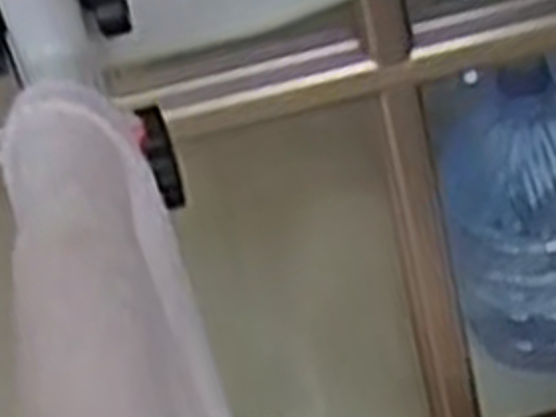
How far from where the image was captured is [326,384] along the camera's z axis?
2.03 m

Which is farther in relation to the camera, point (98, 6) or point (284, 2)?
point (284, 2)

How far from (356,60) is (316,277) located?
0.81 meters

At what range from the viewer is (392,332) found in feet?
6.59

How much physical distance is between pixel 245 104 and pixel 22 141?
669mm

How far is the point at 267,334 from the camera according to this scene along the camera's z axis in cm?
204.3

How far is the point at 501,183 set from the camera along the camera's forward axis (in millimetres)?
1696

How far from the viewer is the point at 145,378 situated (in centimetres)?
45.4

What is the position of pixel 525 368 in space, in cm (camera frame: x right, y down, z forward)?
(29.4, 19.0, 175.7)

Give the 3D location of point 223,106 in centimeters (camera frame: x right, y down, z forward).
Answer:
(-4.4, -8.3, 123.3)

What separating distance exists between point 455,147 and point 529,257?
0.16 m

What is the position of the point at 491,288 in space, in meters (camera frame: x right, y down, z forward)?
(0.261, 0.098, 1.814)

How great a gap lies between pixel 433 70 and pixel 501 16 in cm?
7.9

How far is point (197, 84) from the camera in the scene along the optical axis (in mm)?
1192

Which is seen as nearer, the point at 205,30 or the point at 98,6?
the point at 98,6

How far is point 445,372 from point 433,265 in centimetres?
13.6

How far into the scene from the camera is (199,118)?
4.026ft

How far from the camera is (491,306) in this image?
1.81 metres

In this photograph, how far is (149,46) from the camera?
67.6cm

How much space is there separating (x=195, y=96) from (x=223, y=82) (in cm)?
2.5
